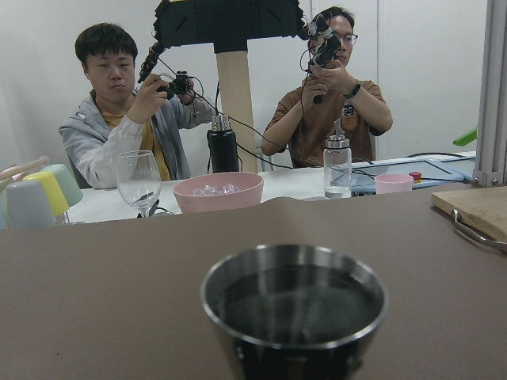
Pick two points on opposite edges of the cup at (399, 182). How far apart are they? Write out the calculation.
Real size ≈ 7.2 cm
Opposite edges: (376, 184), (413, 181)
Apparent size = √((413 − 376)² + (184 − 181)²) = 37 px
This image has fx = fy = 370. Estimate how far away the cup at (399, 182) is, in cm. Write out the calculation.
Depth = focal length × real size ÷ apparent size = 370 × 7.2 ÷ 37 = 72.0 cm
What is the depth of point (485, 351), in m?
0.252
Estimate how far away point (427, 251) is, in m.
0.399
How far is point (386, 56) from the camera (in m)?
2.381
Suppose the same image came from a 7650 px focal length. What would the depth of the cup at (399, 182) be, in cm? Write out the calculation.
Depth = focal length × real size ÷ apparent size = 7650 × 7.2 ÷ 37 = 1488.6 cm
